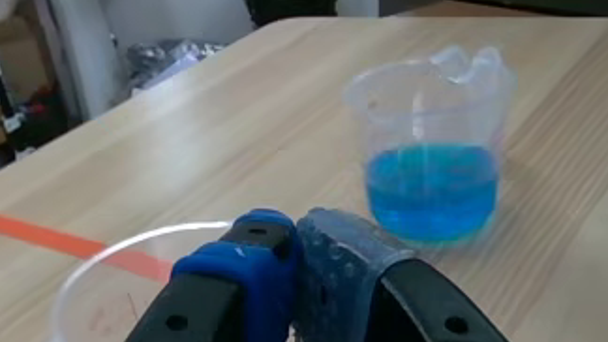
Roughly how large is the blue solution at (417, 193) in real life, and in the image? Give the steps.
True span ≈ 7.2 cm
Opposite edges: (368, 193), (496, 193)
Apparent span = 496 - 368 = 128 px
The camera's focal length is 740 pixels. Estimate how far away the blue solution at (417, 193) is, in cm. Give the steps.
Depth = focal length * true span / apparent span = 740 * 7.2 / 128 = 41.6 cm
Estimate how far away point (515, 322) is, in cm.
35.7
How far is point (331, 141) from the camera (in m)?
0.59
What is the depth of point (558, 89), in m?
0.59
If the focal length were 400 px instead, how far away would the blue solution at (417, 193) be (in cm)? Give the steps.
Depth = focal length * true span / apparent span = 400 * 7.2 / 128 = 22.5 cm
